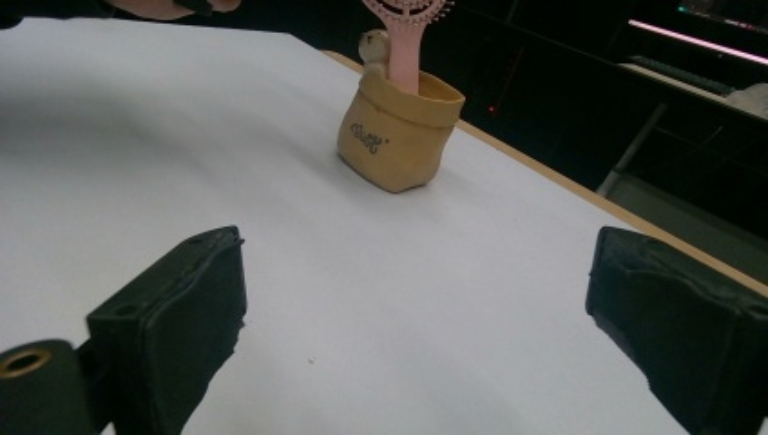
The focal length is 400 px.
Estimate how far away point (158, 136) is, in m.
0.276
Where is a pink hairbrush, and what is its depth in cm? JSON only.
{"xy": [412, 22], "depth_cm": 26.0}
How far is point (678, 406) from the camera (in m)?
0.069
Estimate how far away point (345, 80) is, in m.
0.512
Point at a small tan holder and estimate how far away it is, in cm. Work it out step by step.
Location: (395, 129)
Edges: (350, 107), (442, 147)
Size in the image = √((442 - 350)² + (147 - 107)²) = 100 px
Actual size ≈ 7.5 cm
Depth = focal length × actual size / size in the image = 400 × 7.5 / 100 = 30.0 cm
